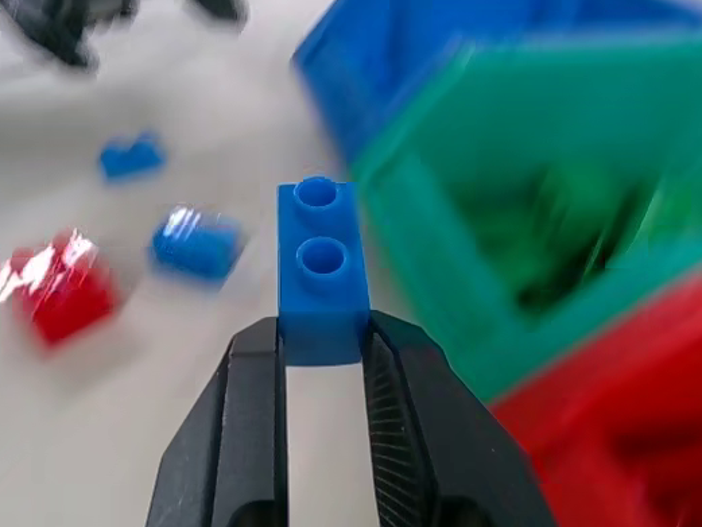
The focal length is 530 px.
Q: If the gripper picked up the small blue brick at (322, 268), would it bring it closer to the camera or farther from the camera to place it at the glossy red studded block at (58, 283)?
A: Farther
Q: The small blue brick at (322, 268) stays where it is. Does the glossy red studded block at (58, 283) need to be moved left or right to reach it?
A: Right
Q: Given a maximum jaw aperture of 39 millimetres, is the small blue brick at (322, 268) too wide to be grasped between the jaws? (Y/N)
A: N
